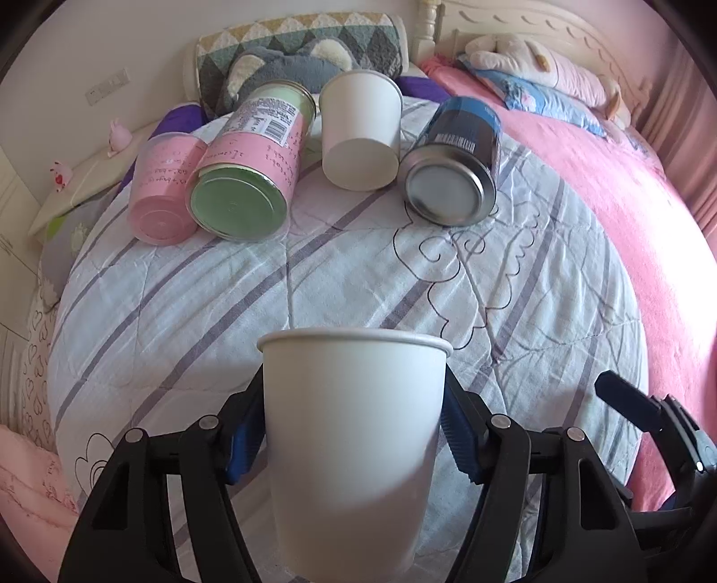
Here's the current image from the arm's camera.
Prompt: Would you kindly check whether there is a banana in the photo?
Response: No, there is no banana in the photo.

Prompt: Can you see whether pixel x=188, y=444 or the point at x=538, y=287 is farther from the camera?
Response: point at x=538, y=287

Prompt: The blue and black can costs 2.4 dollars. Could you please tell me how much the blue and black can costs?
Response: The blue and black can costs 2.4 dollars.

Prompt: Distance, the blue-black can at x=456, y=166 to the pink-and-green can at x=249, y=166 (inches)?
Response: 4.4

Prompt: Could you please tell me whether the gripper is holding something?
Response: Yes, the gripper is holding a white cup.

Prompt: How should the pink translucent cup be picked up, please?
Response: Please grip it gently around its sides, since squeezing too hard could deform it.

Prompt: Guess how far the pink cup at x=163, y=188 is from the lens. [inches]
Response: 5.4

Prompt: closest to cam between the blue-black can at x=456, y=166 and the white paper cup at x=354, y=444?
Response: white paper cup

